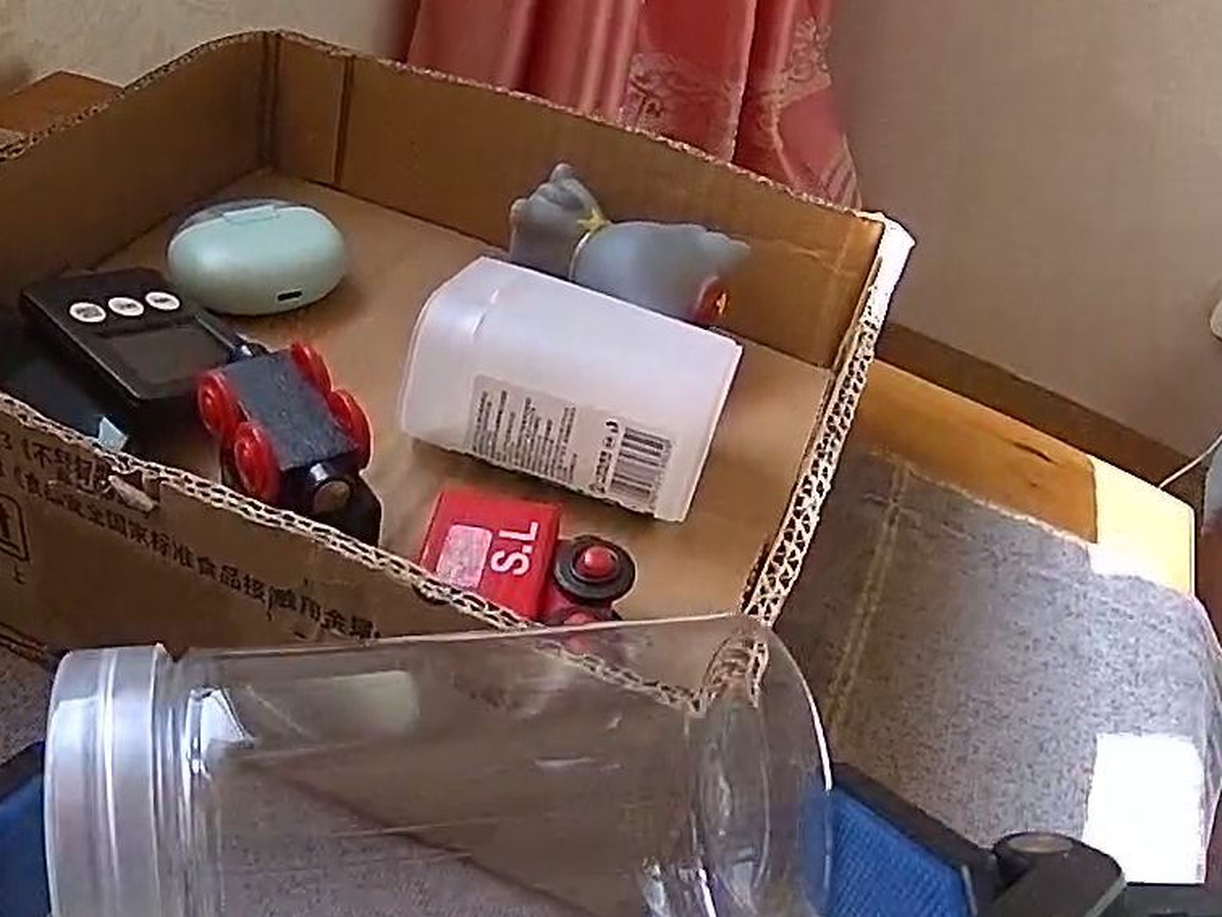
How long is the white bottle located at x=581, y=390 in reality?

Approx. 0.082 m

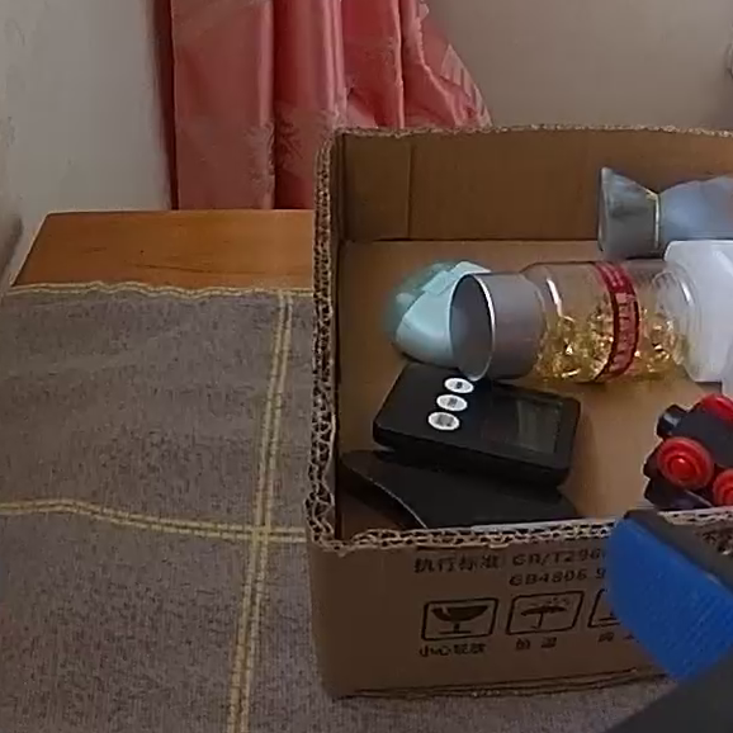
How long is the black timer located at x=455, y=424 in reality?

Approx. 0.068 m

